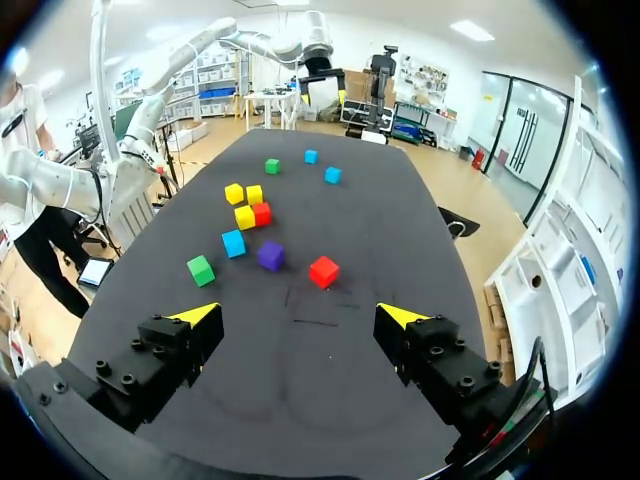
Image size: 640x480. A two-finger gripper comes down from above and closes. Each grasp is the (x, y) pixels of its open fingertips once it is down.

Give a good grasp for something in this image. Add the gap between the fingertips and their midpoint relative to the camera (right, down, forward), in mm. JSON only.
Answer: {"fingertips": [[189, 282], [217, 267]], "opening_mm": 51, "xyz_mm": [-157, 64, 290]}

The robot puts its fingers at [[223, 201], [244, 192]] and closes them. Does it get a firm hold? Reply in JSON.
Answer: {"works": true}

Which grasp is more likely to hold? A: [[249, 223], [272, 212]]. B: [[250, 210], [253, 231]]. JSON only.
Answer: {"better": "B", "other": "finger_hits_object"}

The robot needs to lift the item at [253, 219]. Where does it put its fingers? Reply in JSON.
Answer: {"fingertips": [[231, 227], [274, 211]]}

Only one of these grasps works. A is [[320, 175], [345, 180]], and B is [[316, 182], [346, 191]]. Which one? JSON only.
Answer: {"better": "A", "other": "misses"}

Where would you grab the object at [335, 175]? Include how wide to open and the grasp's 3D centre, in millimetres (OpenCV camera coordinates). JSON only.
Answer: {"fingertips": [[322, 175], [343, 180]], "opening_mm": 56, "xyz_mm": [66, -141, 526]}

